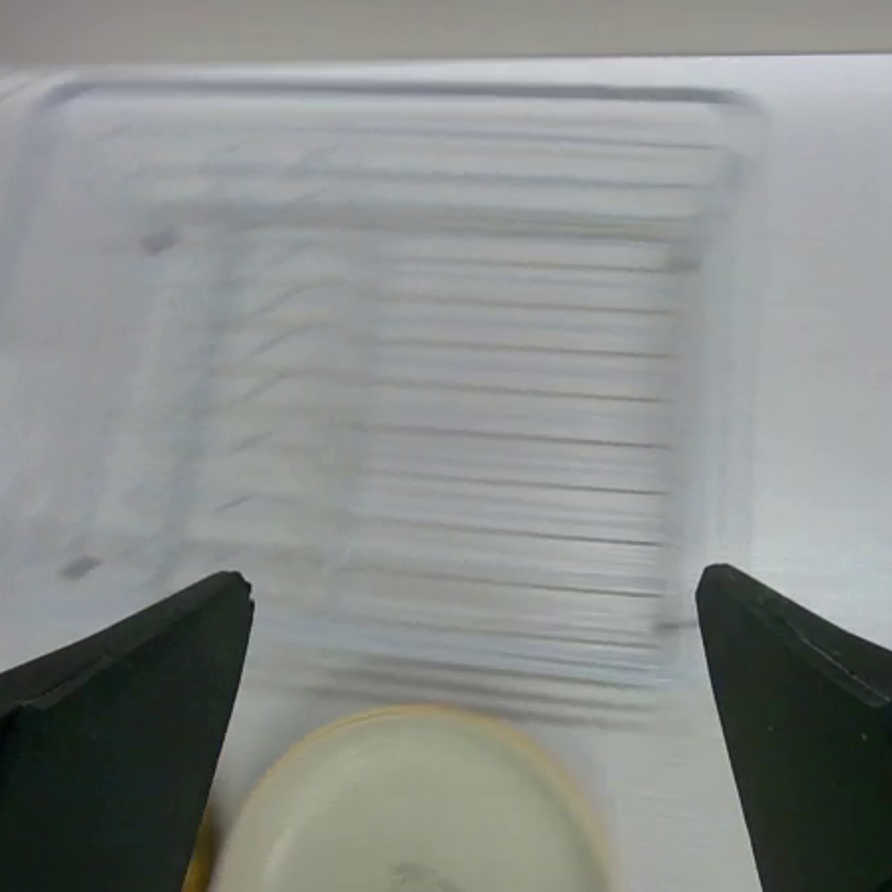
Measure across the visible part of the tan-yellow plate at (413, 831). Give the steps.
True size: about 18.4 cm
Edges: (233, 831), (600, 831)
Size in pixels = 600 - 233 = 367 px
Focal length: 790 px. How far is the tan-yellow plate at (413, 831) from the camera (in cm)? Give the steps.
Distance = focal length * true size / size in pixels = 790 * 18.4 / 367 = 39.6 cm
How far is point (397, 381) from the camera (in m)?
0.502
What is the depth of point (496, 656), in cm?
45.0
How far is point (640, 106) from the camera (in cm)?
54.1
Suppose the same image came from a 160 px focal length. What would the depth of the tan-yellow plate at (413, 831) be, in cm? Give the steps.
Distance = focal length * true size / size in pixels = 160 * 18.4 / 367 = 8.0 cm
